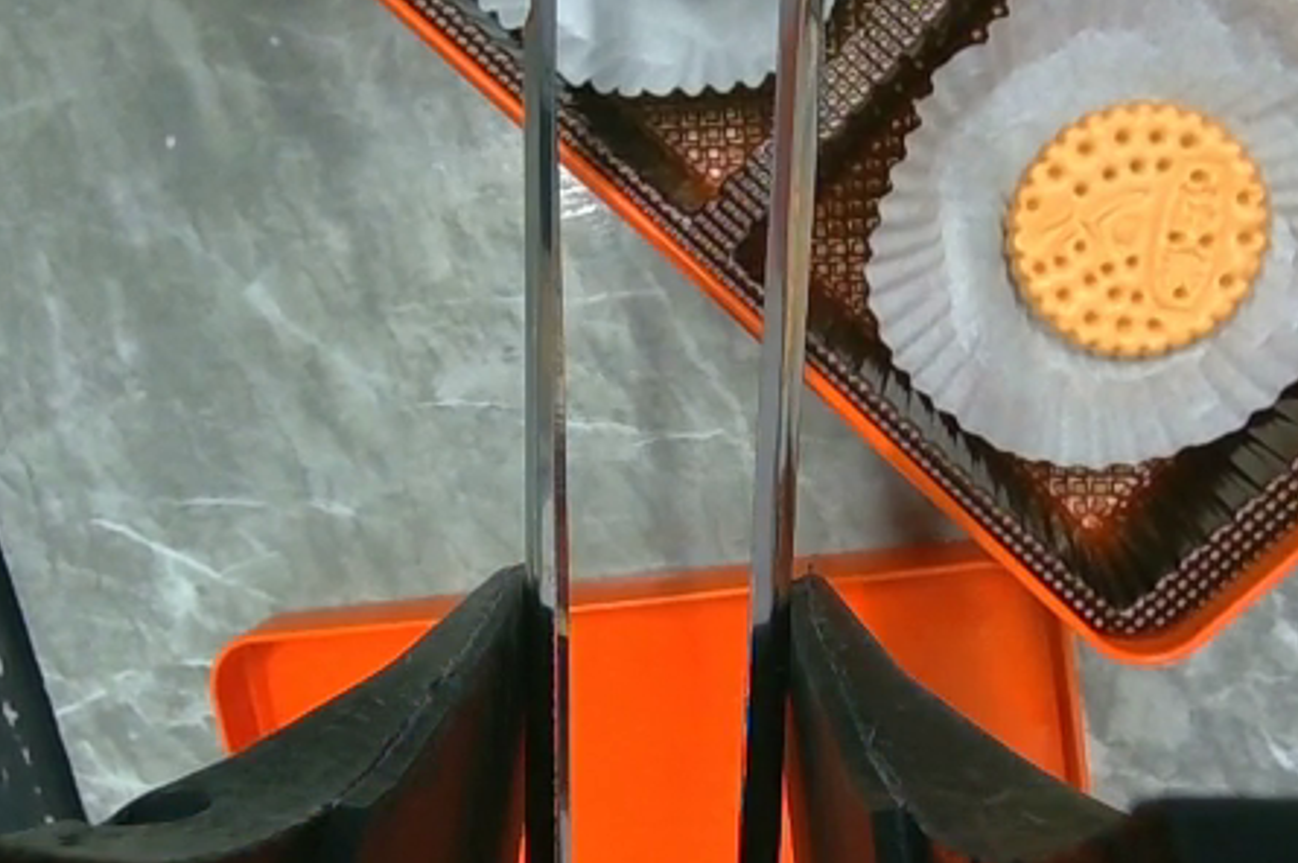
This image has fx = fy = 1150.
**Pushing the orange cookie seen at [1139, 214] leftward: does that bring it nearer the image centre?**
yes

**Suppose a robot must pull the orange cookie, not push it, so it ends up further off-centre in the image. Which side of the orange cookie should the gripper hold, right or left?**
right

